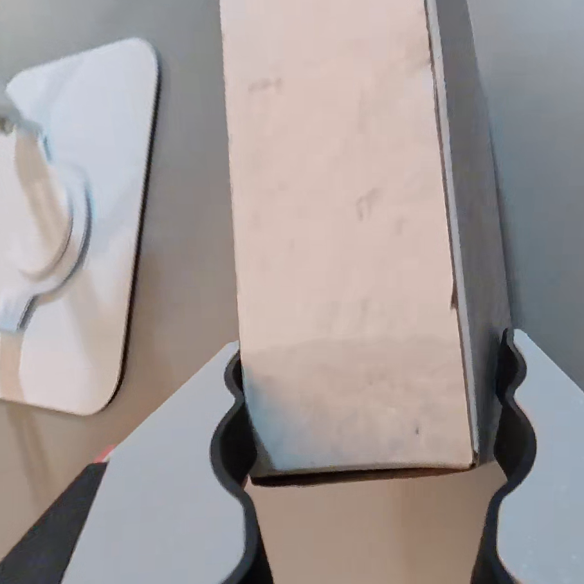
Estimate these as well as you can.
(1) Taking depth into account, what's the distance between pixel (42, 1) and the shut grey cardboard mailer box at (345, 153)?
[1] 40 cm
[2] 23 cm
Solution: 1
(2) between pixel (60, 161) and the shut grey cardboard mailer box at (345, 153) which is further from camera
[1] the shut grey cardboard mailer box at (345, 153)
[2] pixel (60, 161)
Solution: 2
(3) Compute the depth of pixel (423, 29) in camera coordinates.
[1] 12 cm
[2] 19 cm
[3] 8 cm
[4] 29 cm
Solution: 1
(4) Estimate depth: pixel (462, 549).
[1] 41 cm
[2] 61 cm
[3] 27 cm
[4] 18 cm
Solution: 4
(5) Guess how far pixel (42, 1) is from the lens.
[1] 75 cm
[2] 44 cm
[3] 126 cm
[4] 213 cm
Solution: 2
